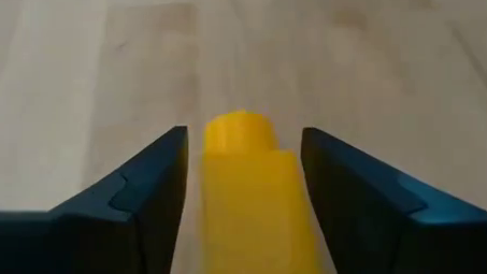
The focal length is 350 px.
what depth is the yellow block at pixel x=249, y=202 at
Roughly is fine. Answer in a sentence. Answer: The yellow block at pixel x=249, y=202 lies at roughly 4 inches from the camera.
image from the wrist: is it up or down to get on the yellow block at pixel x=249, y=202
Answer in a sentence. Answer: In this camera frame, the fingers aim at the yellow block at pixel x=249, y=202 once they move down.
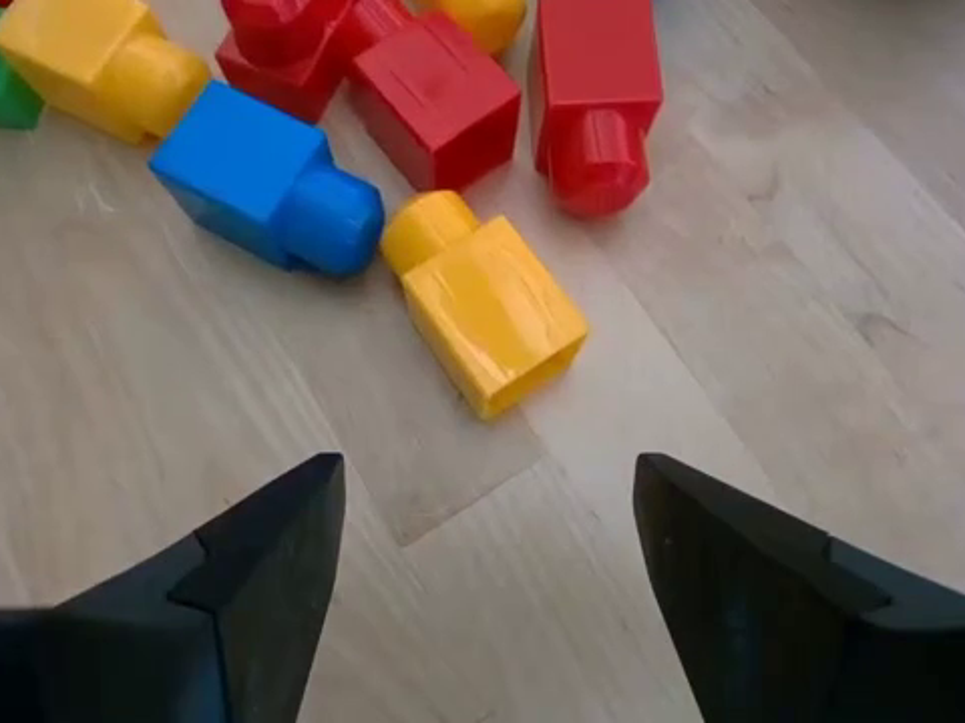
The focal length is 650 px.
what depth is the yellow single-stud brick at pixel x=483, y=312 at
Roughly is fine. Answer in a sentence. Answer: The yellow single-stud brick at pixel x=483, y=312 lies at roughly 6 inches from the camera.
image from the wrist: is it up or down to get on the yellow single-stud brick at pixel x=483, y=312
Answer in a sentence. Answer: In this camera frame, the fingers aim at the yellow single-stud brick at pixel x=483, y=312 once they move up.
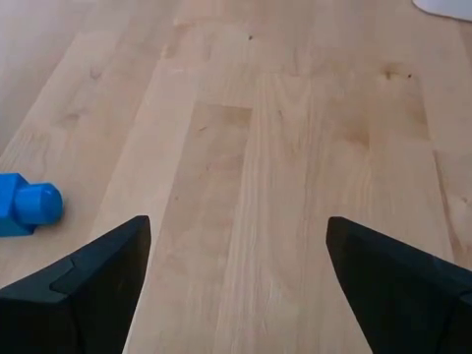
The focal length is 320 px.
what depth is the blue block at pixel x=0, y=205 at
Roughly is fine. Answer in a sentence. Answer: The blue block at pixel x=0, y=205 lies at roughly 8 inches from the camera.
